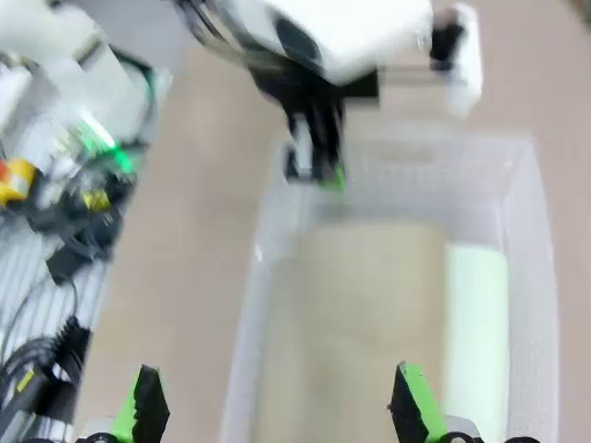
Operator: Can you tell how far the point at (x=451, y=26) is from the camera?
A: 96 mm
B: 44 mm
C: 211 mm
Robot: C
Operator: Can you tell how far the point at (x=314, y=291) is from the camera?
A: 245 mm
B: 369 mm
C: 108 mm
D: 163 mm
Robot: A
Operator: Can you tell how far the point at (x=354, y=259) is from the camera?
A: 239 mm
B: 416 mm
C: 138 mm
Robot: A
